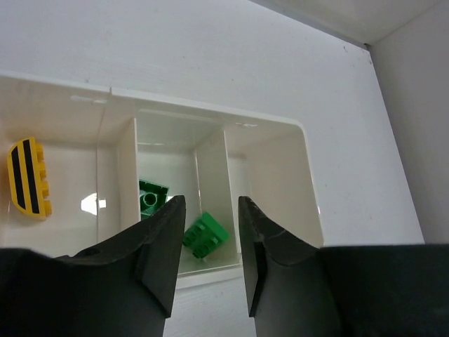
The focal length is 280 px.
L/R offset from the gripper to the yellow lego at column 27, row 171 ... 0.144 m left
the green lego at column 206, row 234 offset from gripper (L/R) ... 0.012 m left
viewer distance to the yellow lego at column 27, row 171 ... 0.205 m
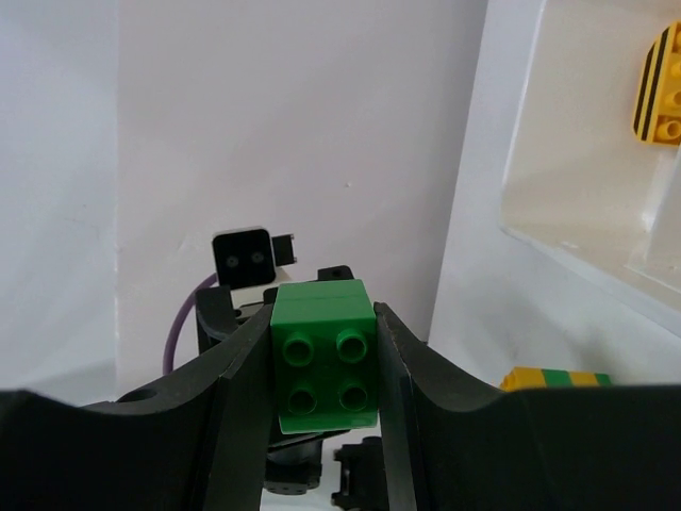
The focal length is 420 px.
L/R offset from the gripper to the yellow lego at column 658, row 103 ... 0.172 m right
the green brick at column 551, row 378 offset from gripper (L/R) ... 0.144 m right
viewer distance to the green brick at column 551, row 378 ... 0.276 m
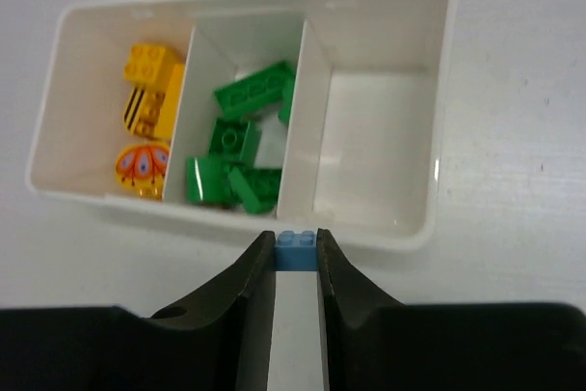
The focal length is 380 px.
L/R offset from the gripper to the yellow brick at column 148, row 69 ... 0.120 m left
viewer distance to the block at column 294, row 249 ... 0.141 m
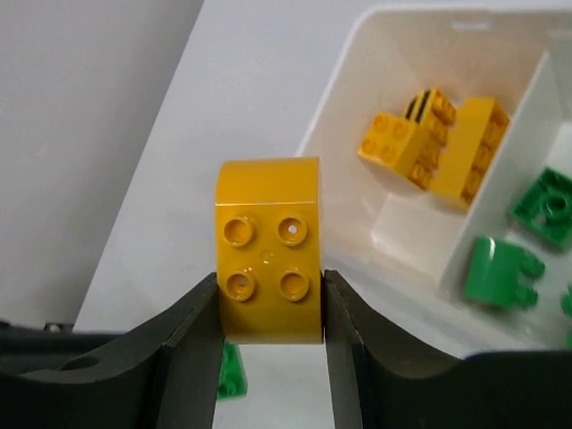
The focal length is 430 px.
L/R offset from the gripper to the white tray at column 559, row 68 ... 0.139 m right
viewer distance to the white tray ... 0.209 m
